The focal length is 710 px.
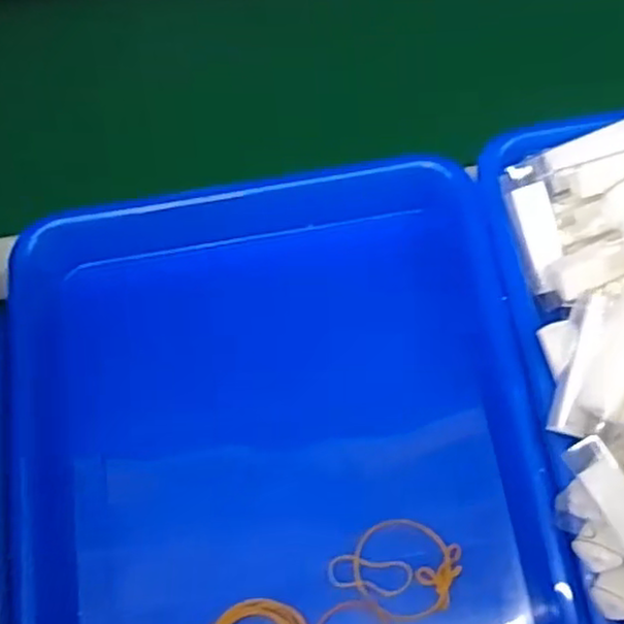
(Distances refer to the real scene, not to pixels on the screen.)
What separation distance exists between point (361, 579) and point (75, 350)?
0.20m

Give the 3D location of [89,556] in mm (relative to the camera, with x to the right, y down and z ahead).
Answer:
(-109, 122, 352)

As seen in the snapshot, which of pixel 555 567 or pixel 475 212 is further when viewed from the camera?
pixel 475 212

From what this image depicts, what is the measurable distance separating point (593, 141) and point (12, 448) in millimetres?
332

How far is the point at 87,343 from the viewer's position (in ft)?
1.32

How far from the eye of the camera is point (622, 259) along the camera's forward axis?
34.2 centimetres

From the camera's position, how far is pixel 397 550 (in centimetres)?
32.6

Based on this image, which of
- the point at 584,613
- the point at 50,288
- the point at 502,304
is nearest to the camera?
the point at 584,613

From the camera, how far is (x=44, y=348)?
388 mm

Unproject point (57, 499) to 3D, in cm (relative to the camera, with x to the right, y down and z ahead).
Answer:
(-12.3, 9.4, 35.6)

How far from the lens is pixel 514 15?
1.40 metres

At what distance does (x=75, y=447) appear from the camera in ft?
1.24

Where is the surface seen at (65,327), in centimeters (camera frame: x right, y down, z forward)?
(-12.8, 1.1, 39.9)

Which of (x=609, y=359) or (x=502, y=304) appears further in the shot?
(x=502, y=304)

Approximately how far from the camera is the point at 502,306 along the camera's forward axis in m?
0.35

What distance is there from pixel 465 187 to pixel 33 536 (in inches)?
10.85

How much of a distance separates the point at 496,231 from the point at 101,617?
277 millimetres

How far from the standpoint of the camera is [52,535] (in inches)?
13.58

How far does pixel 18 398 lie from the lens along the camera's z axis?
368 mm

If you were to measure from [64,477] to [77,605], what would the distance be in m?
0.06

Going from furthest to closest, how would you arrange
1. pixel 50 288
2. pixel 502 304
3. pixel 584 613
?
pixel 50 288
pixel 502 304
pixel 584 613

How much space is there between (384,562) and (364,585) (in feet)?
0.05

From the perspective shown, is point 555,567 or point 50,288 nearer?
point 555,567
